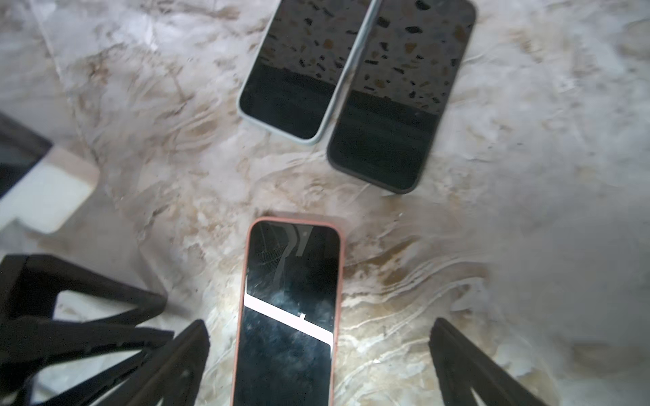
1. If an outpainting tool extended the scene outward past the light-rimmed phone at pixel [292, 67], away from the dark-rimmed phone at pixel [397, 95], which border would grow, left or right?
left
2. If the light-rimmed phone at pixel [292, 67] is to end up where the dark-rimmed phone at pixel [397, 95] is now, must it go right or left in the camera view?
right
